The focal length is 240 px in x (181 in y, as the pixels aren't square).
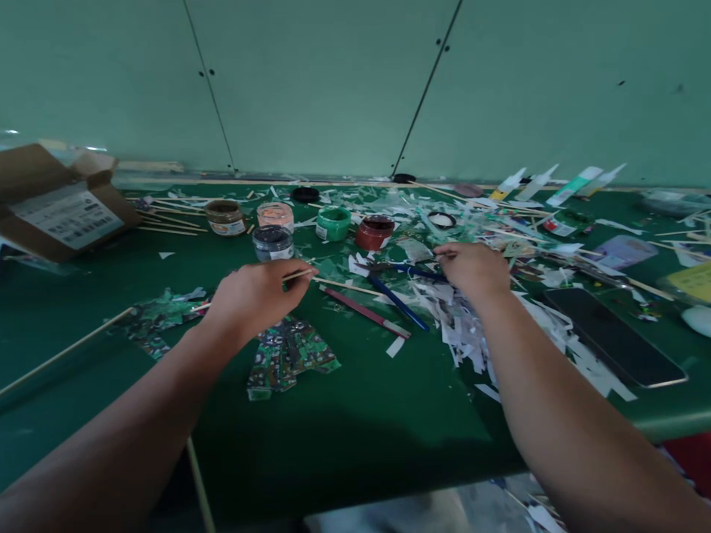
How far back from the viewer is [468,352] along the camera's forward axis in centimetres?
28.3

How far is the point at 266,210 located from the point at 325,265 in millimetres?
158

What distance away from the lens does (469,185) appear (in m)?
0.626

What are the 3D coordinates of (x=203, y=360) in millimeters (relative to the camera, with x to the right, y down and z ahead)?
(-119, 98, 174)

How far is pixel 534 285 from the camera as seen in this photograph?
1.293 feet

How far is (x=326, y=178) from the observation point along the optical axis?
1.958 ft

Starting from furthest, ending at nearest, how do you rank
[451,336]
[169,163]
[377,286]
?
1. [169,163]
2. [377,286]
3. [451,336]

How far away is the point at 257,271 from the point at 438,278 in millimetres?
262

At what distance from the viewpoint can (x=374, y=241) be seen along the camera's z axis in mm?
387

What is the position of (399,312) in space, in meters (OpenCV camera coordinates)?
(0.055, 0.078, 0.310)

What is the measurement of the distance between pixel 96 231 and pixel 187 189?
205 mm

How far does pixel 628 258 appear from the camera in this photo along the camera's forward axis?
428 millimetres

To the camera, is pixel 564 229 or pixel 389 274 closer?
pixel 389 274

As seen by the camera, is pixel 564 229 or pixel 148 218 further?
pixel 564 229

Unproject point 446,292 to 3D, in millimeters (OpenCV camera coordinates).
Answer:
(123, 48, 346)

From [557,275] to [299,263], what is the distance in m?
0.411

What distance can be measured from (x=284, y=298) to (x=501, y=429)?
25.9 centimetres

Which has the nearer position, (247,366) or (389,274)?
(247,366)

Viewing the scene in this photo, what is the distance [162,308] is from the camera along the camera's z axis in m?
0.257

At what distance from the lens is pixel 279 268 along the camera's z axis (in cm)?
23.3

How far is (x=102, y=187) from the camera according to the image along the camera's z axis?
0.272 metres

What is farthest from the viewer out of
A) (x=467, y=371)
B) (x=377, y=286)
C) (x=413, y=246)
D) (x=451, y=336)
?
(x=413, y=246)

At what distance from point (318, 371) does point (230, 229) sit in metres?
0.287
